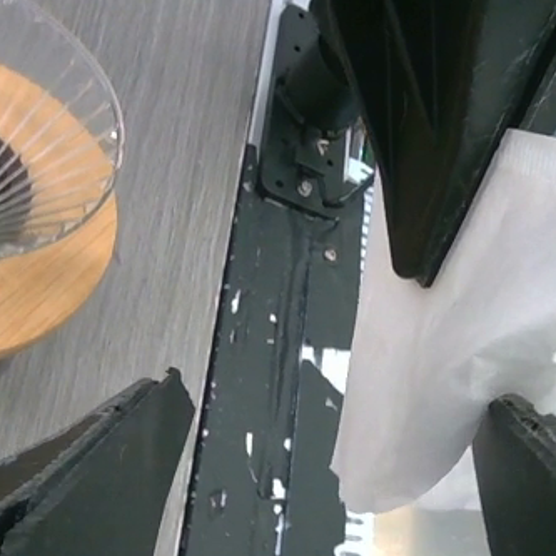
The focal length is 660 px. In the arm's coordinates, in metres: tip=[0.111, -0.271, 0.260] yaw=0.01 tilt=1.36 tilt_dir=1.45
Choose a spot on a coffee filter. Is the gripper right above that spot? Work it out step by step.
Coffee filter: at (540, 294)
Spot straight below the gripper: (80, 522)
Offset right in the picture ≈ 0.025 m
Offset up in the picture ≈ 0.014 m
Picture right, in the arm's axes = (cos(yaw), sin(yaw)) = (cos(0.01), sin(0.01)) = (1.000, 0.010)
Picture up, in the arm's axes = (-sin(yaw), cos(yaw)) = (-0.010, 1.000)
Move = offset right × picture right + offset up × picture up = 0.025 × (1.000, 0.010) + 0.014 × (-0.010, 1.000) = (0.025, 0.014) m
New position = tip + move = (0.111, -0.271) + (0.025, 0.014) = (0.136, -0.257) m
Distance to move = √(0.025² + 0.014²) = 0.029 m
Lined up (within 0.02 m)? 0.029 ≥ 0.02, so no
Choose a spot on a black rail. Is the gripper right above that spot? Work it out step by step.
Black rail: at (239, 461)
Spot straight below the gripper: (80, 522)
Offset right in the picture ≈ 0.087 m
Offset up in the picture ≈ 0.043 m
Picture right, in the arm's axes = (cos(yaw), sin(yaw)) = (cos(0.01), sin(0.01)) = (1.000, 0.010)
Picture up, in the arm's axes = (-sin(yaw), cos(yaw)) = (-0.010, 1.000)
Move = offset right × picture right + offset up × picture up = 0.087 × (1.000, 0.010) + 0.043 × (-0.010, 1.000) = (0.087, 0.044) m
New position = tip + move = (0.111, -0.271) + (0.087, 0.044) = (0.198, -0.227) m
Distance to move = √(0.087² + 0.044²) = 0.097 m
Lined up (within 0.02 m)? 0.097 ≥ 0.02, so no
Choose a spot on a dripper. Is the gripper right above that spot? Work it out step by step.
Dripper: at (114, 127)
Spot straight below the gripper: (80, 522)
Offset right in the picture ≈ -0.047 m (measured in the arm's xy plane; from this camera angle, the point appears right of the landing spot)
Offset up in the picture ≈ 0.096 m
Picture right, in the arm's axes = (cos(yaw), sin(yaw)) = (cos(0.01), sin(0.01)) = (1.000, 0.010)
Picture up, in the arm's axes = (-sin(yaw), cos(yaw)) = (-0.010, 1.000)
Move = offset right × picture right + offset up × picture up = -0.047 × (1.000, 0.010) + 0.096 × (-0.010, 1.000) = (-0.048, 0.096) m
New position = tip + move = (0.111, -0.271) + (-0.048, 0.096) = (0.063, -0.175) m
Distance to move = √((-0.048)² + 0.096²) = 0.107 m
Lined up (within 0.02 m)? 0.107 ≥ 0.02, so no
